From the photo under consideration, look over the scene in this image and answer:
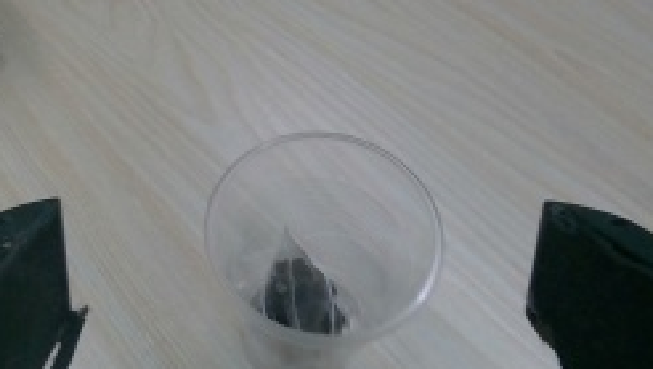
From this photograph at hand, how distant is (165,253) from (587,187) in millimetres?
213

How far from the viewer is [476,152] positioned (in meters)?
0.32

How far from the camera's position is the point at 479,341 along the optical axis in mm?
260

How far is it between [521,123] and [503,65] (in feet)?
0.14

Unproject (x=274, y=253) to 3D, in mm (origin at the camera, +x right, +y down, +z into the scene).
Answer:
(-20, 25, 212)

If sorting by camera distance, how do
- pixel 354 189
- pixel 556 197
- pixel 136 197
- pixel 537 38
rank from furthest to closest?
pixel 537 38
pixel 556 197
pixel 136 197
pixel 354 189

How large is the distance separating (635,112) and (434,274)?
0.754 feet

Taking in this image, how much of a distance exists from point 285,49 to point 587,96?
17.2cm

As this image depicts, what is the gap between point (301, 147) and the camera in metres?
0.19

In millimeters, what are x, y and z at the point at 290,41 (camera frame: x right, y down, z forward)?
(-22, -86, 346)

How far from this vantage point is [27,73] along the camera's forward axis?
31.4 centimetres

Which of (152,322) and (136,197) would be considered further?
(136,197)

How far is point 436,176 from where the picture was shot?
0.995 feet

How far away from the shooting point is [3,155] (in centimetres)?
28.3

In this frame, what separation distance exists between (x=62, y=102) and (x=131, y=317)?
0.442 feet

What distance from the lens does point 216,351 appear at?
0.797 feet

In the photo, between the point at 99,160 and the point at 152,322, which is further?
the point at 99,160

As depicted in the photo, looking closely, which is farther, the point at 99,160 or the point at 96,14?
the point at 96,14

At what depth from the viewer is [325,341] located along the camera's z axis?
15.9 cm

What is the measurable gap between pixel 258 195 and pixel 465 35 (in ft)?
0.71

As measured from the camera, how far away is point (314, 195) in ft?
0.68

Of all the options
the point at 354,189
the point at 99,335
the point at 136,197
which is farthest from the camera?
the point at 136,197

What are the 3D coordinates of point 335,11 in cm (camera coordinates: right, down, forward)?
(0.5, -10.7, 36.4)
